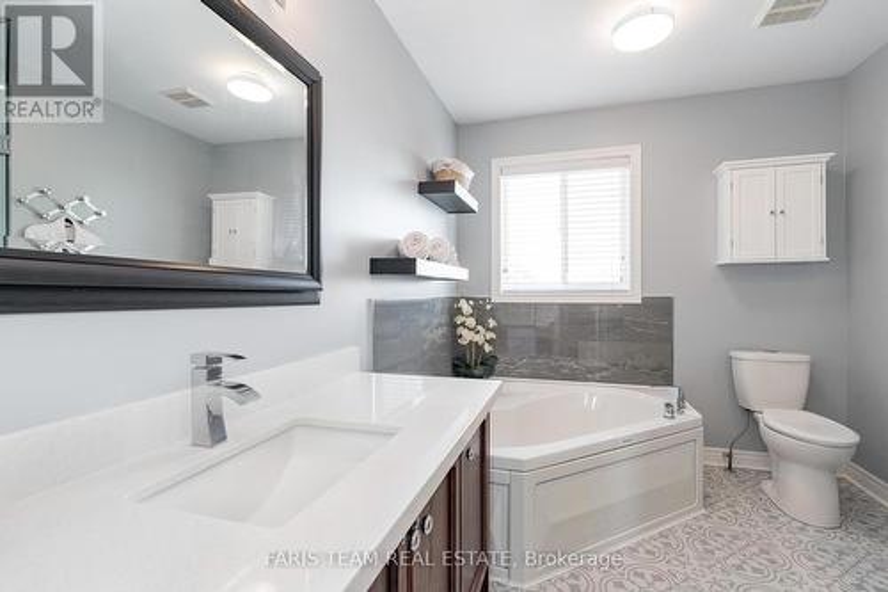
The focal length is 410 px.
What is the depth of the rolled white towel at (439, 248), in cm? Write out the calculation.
Edge pixels: (441, 236), (441, 262)
True size ~ 14.4 cm
Size in the image = 262 - 236 = 26 px
Distance from the camera = focal length * true size / size in the image = 410 * 14.4 / 26 = 227.1 cm
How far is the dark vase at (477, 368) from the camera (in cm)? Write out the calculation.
Edge pixels: (451, 368), (496, 366)
True size ~ 32.3 cm
Size in the image = sqrt((496 - 451)**2 + (368 - 366)**2) = 45 px
Distance from the camera = focal length * true size / size in the image = 410 * 32.3 / 45 = 294.3 cm
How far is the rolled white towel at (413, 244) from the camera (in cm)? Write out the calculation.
Edge pixels: (397, 244), (429, 244)
True size ~ 16.1 cm
Size in the image = 429 - 397 = 32 px
Distance from the camera = focal length * true size / size in the image = 410 * 16.1 / 32 = 206.3 cm
